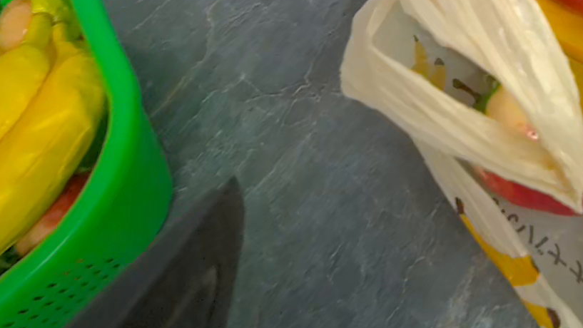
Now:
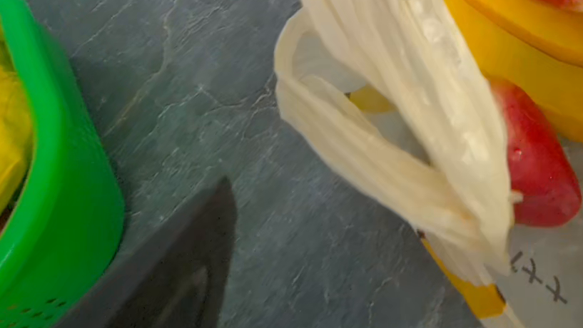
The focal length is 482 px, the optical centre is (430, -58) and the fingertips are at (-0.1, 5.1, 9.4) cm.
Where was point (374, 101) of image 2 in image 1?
[443, 80]
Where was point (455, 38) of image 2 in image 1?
[542, 22]
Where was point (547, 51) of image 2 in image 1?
[574, 56]
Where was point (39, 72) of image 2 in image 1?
[111, 48]
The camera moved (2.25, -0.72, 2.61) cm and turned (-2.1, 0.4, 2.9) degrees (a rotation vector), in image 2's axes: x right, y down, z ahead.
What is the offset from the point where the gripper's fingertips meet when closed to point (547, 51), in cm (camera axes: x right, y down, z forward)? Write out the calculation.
Match in image 1: (574, 56)
Lens distortion: small
Without the rotation = (574, 56) rotated by (2.1, -0.4, -2.9) degrees = (574, 30)
Disparity in x = 574 − 547 = 27 px
Pixels from centre = 574 − 430 = 144 px
Depth = (focal length × move right − pixels from centre × move ahead) / disparity = (482 × 2.25 − 144 × 2.61) / 27 = (1084.5 − 375.84) / 27 = 708.66 / 27 = 26.2 cm
Right of the camera ≈ 6.4 cm
Down from the camera ≈ 5.5 cm
From the fingertips = (right, down, depth) − fingertips = (6.4, 5.5, 26.2) − (-0.1, 5.1, 9.4) = (6.5, 0.4, 16.8) cm
Is that point where the fingertips would close? no
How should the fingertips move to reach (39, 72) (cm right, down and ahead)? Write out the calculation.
Match in image 1: (111, 48)
Lens distortion: small
Without the rotation = (111, 48) rotated by (2.1, -0.4, -2.9) degrees = (114, 46)
Disparity in x = 114 − 39 = 75 px
Pixels from centre = 114 − 430 = -316 px
Depth = (focal length × move right − pixels from centre × move ahead) / disparity = (482 × 2.25 − (-316) × 2.61) / 75 = (1084.5 − (-824.76)) / 75 = 1909.26 / 75 = 25.5 cm
Right of the camera ≈ -20.8 cm
Down from the camera ≈ 6.5 cm
From the fingertips = (right, down, depth) − fingertips = (-20.8, 6.5, 25.5) − (-0.1, 5.1, 9.4) = (-20.7, 1.4, 16.1) cm
Is that point where the fingertips would close? no
